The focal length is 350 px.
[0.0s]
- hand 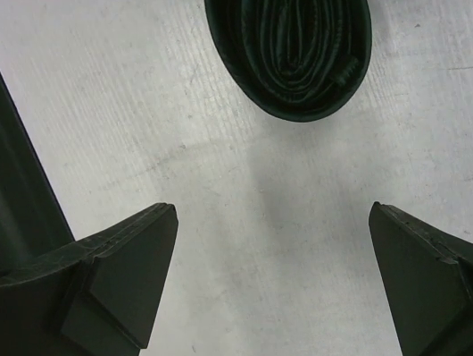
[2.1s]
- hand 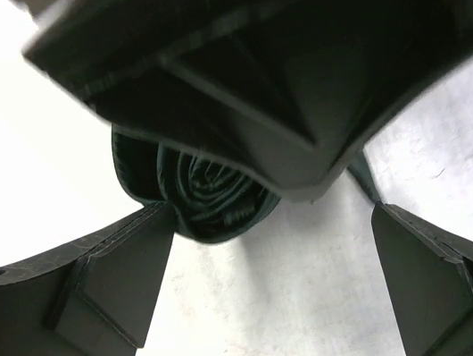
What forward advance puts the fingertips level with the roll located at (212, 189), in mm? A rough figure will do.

about 10 mm

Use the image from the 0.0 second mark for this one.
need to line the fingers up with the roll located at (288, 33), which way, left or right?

right

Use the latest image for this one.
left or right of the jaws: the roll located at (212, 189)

left

